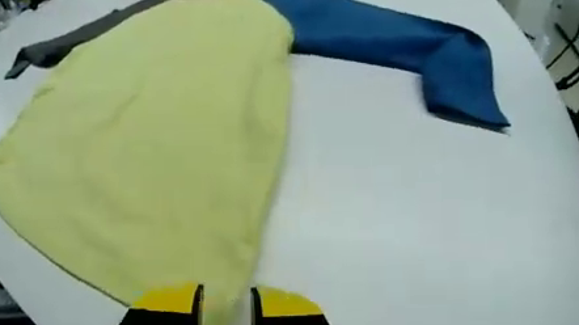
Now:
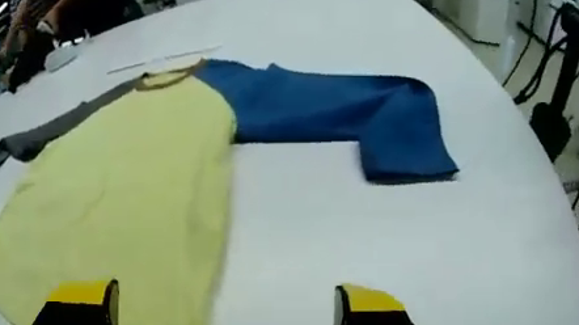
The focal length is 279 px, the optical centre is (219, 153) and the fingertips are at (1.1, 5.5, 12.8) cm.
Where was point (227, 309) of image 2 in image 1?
[284, 218]
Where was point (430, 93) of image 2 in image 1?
[485, 47]
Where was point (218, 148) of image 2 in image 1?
[274, 56]
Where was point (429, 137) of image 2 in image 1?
[484, 87]
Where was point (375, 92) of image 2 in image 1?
[433, 33]
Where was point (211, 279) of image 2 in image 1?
[270, 186]
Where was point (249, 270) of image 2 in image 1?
[310, 179]
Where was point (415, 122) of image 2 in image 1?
[472, 70]
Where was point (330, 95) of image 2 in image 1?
[390, 26]
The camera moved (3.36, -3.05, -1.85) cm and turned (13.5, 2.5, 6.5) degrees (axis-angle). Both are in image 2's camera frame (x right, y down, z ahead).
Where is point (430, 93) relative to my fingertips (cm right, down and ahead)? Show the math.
Match in image 1: (485, 47)
Lens distortion: too large to triangulate
Estimated depth ≈ 22.4 cm
Right of the camera ≈ 22.0 cm
Down from the camera ≈ -6.2 cm
From the fingertips = (right, down, depth) − fingertips = (22.0, -6.2, 22.4) − (1.1, 5.5, 12.8) = (20.9, -11.7, 9.6) cm
Between the fingers? no
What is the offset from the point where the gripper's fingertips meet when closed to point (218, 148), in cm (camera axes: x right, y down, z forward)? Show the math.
Match in image 1: (274, 56)
Lens distortion: too large to triangulate
Estimated depth ≈ 27.2 cm
Right of the camera = (x − centre x) × depth ÷ focal length = (218 − 219) × 27.2 ÷ 279 = -0.1 cm
Down from the camera = (y − centre y) × depth ÷ focal length = (148 − 153) × 27.2 ÷ 279 = -0.5 cm
From the fingertips = (right, down, depth) − fingertips = (-0.1, -0.5, 27.2) − (1.1, 5.5, 12.8) = (-1.2, -6.0, 14.4) cm
Between the fingers? no
